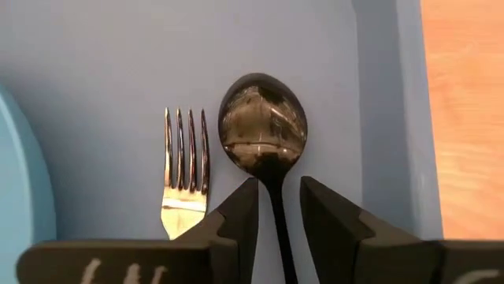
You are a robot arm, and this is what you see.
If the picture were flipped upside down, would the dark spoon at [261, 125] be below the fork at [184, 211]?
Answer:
yes
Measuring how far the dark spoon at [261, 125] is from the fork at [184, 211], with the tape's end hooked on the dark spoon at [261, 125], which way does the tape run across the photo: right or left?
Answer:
left
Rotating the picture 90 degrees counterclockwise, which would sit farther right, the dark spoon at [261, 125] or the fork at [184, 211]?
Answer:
the fork
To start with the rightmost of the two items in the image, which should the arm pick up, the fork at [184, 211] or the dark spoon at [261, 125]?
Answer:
the dark spoon
